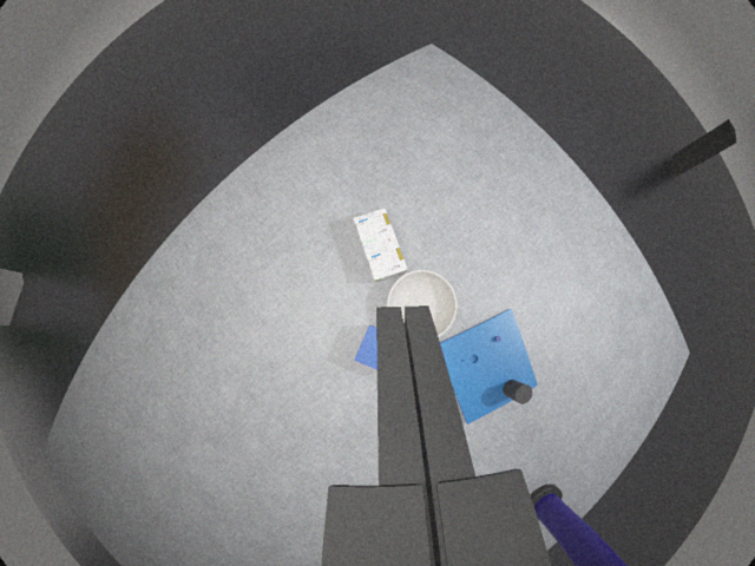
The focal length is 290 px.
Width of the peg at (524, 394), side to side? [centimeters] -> 3.3 centimeters
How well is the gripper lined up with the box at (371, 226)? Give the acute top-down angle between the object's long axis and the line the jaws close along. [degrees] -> 73°
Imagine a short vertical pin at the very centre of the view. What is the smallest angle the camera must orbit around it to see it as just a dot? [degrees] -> 7°
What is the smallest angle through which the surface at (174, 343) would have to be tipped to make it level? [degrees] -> 0°
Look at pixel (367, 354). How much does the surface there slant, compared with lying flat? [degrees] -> 0°
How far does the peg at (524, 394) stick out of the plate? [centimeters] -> 5.0 centimeters
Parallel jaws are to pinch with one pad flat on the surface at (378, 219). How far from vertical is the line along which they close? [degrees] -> 0°
